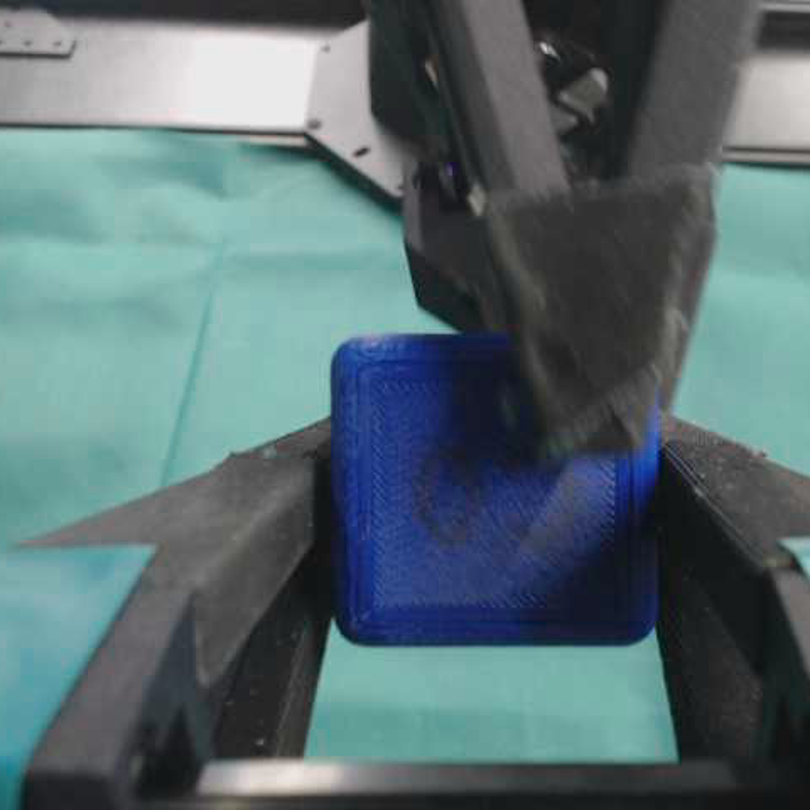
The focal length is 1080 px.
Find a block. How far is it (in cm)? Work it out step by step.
Position in the image: (459, 523)
Opposite edges: (333, 490), (652, 490)
Size in the image = 652 − 333 = 319 px
Real size ≈ 4.1 cm
Depth = focal length × real size / size in the image = 1080 × 4.1 / 319 = 13.9 cm
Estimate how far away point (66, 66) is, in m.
0.721
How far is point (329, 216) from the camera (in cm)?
62.6
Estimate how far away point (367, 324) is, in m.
0.578
